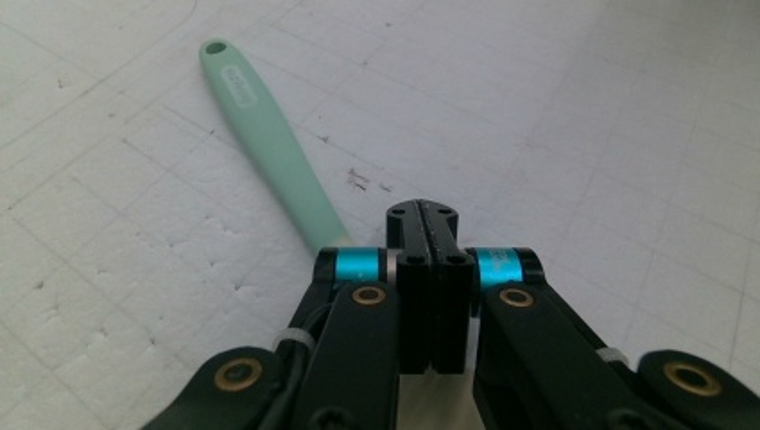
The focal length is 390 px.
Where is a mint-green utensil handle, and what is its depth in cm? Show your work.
Location: (255, 115)
Edges: (252, 159), (293, 134)
Size in the image = √((293 − 252)² + (159 − 134)²) = 48 px
Actual size ≈ 1.6 cm
Distance from the camera = focal length × actual size ÷ size in the image = 390 × 1.6 ÷ 48 = 13.0 cm
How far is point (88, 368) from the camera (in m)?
0.10
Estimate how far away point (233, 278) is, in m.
0.11
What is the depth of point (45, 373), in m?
0.10
